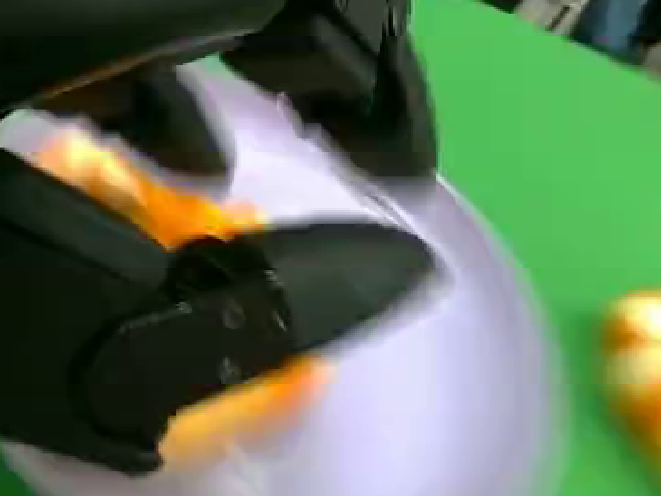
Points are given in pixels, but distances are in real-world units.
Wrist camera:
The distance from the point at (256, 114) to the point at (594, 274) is 19 centimetres.
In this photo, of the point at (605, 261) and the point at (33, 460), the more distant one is the point at (605, 261).
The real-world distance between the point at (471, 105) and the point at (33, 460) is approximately 33 centimetres.
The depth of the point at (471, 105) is 42 centimetres.
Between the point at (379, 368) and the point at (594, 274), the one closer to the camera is the point at (379, 368).
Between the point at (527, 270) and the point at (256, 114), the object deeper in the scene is the point at (527, 270).
